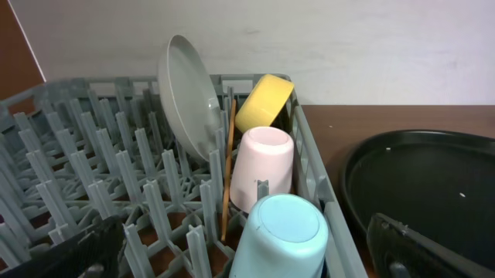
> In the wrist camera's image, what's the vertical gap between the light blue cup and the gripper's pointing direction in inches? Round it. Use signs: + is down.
2
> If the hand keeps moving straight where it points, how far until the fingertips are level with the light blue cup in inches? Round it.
2
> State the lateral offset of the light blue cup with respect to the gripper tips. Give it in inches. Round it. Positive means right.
1
